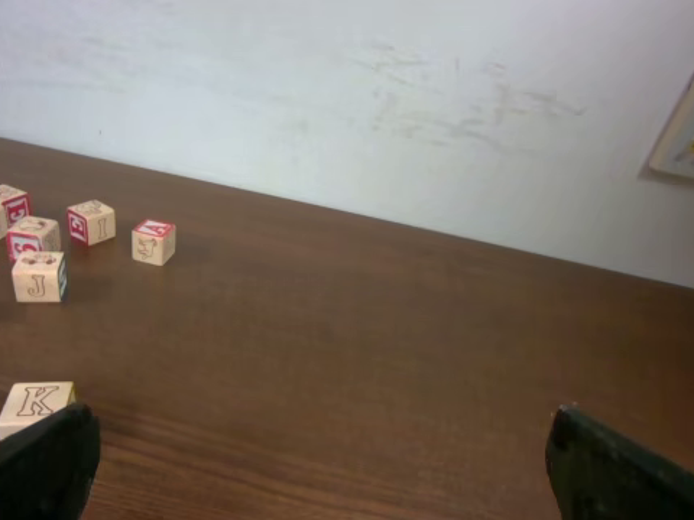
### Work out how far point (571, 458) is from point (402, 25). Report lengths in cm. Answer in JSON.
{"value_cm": 52.5}

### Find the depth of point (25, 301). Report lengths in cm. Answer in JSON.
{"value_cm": 34.8}

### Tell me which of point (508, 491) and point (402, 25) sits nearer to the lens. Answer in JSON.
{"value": "point (508, 491)"}

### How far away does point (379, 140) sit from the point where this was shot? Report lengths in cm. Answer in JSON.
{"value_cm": 58.6}

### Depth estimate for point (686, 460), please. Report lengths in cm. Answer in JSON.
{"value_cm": 36.4}

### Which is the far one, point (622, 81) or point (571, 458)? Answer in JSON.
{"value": "point (622, 81)"}

